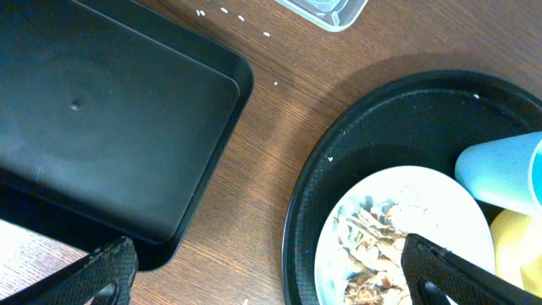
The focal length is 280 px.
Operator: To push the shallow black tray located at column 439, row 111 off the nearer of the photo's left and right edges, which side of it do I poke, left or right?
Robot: left
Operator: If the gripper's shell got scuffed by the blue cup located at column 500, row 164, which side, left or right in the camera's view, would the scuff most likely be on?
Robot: right
